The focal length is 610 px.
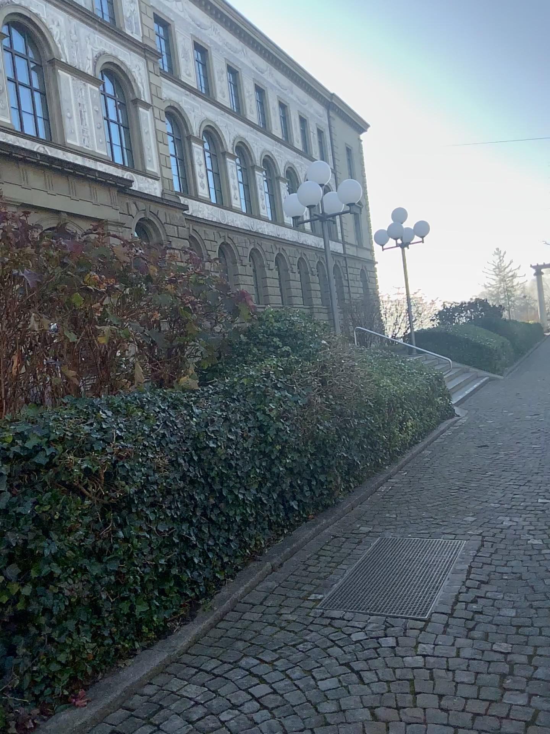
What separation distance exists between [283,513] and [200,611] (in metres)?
1.46

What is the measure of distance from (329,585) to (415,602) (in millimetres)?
591

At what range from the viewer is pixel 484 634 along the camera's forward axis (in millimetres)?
3072

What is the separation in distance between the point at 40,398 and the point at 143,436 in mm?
1011

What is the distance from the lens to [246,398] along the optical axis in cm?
491

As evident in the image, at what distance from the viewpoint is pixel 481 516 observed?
4910 millimetres

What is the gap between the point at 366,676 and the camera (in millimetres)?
2791

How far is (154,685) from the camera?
2873mm

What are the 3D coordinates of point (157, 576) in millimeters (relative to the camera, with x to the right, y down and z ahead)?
(-658, 1230, 3443)

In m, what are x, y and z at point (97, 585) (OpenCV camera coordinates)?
(-0.86, 1.10, 2.97)

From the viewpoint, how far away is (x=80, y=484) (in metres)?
3.11

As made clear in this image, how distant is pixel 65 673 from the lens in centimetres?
276

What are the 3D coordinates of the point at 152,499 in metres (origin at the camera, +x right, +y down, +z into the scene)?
(-0.71, 0.81, 3.52)

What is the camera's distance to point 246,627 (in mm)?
3387

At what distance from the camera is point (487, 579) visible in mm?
3727

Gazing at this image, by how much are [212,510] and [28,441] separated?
1476mm
